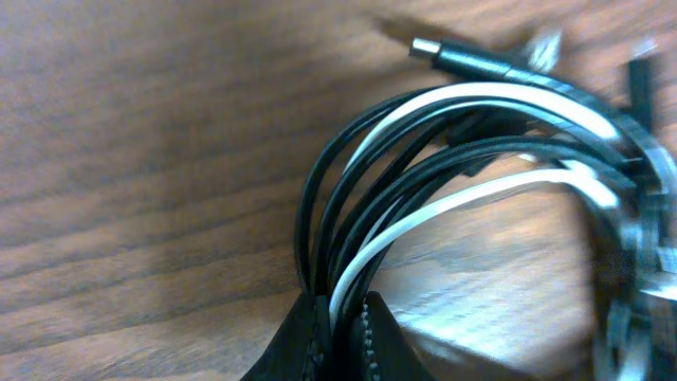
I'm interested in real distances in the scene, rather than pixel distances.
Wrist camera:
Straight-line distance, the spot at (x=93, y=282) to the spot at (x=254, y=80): 0.082 m.
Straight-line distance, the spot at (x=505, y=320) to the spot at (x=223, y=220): 0.099 m.
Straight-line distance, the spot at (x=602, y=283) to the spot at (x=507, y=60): 0.083 m.
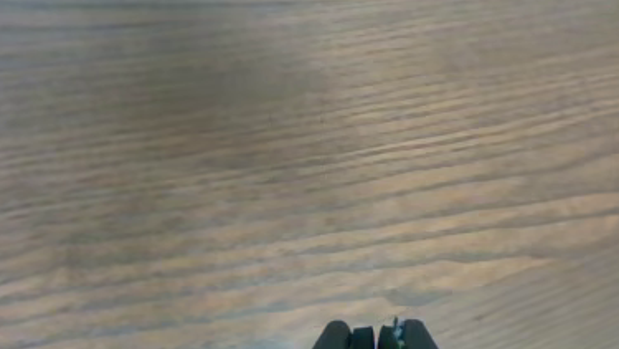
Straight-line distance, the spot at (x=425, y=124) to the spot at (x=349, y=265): 0.098 m.
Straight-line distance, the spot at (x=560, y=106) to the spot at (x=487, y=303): 0.143 m.
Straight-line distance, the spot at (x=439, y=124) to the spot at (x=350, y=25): 0.083 m.
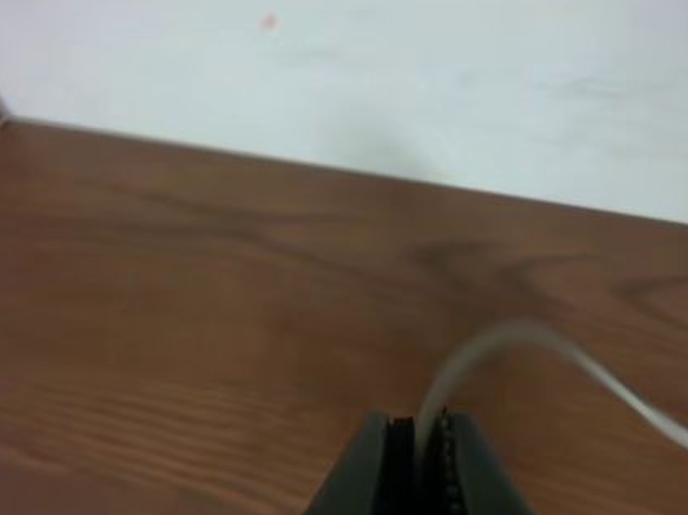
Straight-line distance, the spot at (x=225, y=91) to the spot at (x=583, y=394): 0.450 m.
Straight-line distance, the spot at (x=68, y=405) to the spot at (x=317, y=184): 0.306 m.
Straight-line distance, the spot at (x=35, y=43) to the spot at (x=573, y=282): 0.593 m.
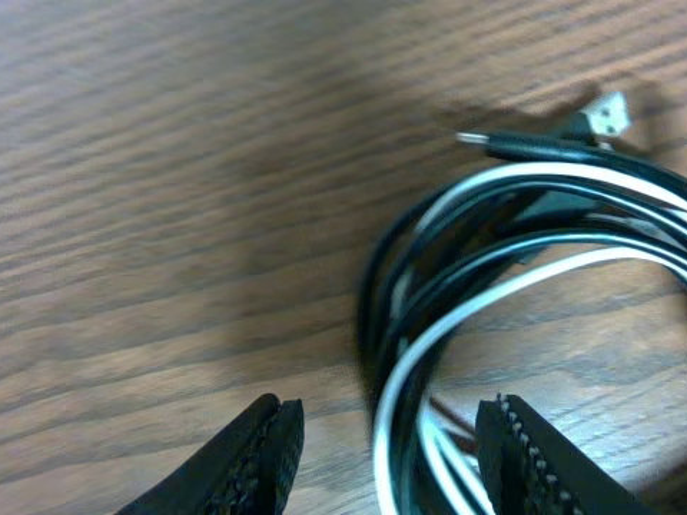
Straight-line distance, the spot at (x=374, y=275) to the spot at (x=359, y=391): 0.035 m.
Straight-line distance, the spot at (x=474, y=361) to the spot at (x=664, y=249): 0.061 m.
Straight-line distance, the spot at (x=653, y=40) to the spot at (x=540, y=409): 0.118 m.
